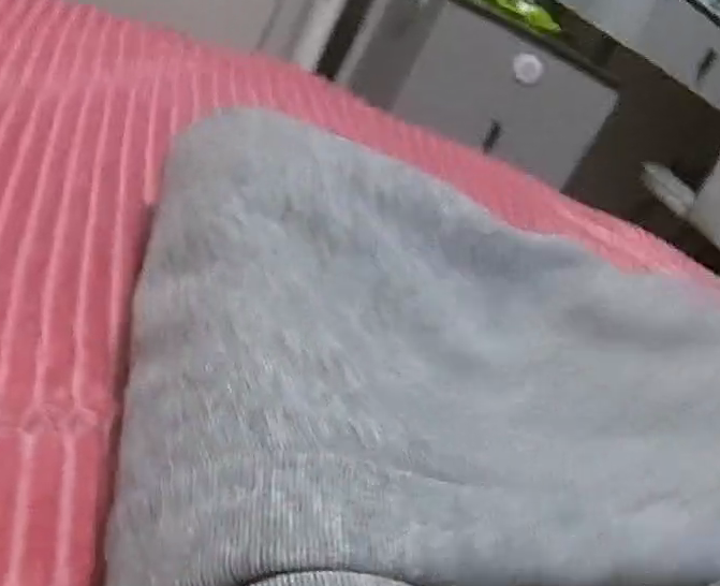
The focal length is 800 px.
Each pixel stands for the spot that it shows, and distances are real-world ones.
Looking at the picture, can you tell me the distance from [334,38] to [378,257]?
138.4 cm

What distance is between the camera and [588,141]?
5.046 ft

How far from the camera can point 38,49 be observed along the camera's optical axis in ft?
1.413

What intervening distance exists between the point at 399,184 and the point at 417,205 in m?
0.011

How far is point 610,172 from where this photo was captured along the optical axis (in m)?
1.638

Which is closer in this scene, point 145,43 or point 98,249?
point 98,249

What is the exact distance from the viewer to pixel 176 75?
47.9 centimetres

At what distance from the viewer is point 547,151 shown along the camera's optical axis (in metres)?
1.546

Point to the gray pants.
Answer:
(406,418)

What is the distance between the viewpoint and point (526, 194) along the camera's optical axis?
0.598 metres

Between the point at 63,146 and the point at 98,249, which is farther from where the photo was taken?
the point at 63,146

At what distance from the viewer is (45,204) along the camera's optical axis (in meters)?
0.308

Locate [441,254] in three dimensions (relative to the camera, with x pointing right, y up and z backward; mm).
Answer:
(31, 15, -302)

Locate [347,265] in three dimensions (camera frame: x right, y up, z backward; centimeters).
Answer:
(-0.4, 0.9, -27.0)

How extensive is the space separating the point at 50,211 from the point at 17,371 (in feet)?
0.322

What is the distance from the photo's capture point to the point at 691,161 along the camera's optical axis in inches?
63.98

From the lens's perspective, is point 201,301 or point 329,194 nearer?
point 201,301

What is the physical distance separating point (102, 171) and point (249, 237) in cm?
13.1
